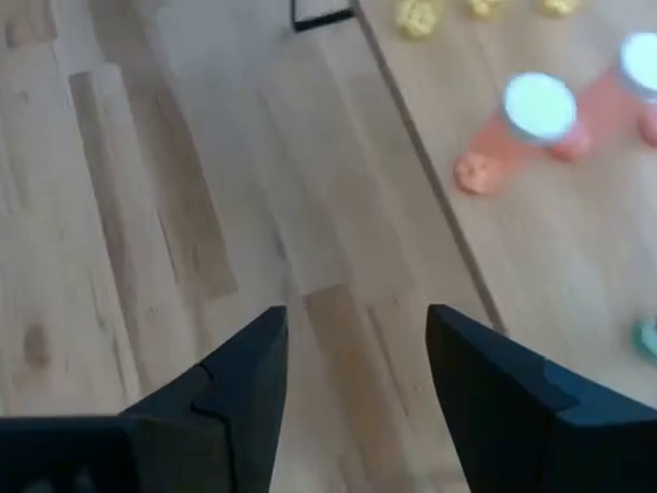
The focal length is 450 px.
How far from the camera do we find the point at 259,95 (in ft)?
1.272

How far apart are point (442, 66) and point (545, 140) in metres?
0.095

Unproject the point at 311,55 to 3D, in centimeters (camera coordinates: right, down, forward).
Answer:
(-1.6, -17.3, 40.2)

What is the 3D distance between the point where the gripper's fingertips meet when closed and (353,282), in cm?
24.2

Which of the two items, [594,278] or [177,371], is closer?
[594,278]

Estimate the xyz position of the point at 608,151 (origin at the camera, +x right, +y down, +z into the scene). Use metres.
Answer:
(0.145, -0.049, 0.230)

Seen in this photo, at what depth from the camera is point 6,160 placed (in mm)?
355

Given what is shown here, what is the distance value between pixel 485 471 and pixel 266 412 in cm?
4.0

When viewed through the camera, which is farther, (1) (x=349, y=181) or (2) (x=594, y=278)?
(1) (x=349, y=181)

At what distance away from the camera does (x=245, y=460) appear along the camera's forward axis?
0.068 meters

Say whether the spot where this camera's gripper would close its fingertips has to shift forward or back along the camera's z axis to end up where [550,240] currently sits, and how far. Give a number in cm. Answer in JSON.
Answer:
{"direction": "forward", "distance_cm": 10.2}

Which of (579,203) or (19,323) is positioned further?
(19,323)

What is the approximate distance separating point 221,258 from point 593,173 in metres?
0.255

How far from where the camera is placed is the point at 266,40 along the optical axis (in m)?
0.403

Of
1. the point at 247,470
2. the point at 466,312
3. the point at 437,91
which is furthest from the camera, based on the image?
the point at 466,312

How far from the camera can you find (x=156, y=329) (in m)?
0.330

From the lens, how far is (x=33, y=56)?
382mm

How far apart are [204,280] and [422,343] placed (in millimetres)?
175

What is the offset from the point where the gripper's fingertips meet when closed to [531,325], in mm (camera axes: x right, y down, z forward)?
(82, 17, 90)

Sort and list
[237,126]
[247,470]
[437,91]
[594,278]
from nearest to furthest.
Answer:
[247,470]
[594,278]
[437,91]
[237,126]

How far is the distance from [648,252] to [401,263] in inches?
6.73

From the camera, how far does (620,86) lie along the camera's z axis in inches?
6.71

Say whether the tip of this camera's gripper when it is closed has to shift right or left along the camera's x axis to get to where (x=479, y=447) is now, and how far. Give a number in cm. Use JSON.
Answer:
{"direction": "right", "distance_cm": 1.8}

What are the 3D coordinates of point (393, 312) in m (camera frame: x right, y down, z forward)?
(0.050, 0.052, 0.347)

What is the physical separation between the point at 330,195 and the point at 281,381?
0.935 feet

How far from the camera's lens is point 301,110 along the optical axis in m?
0.387

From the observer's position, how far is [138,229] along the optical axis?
0.349 metres
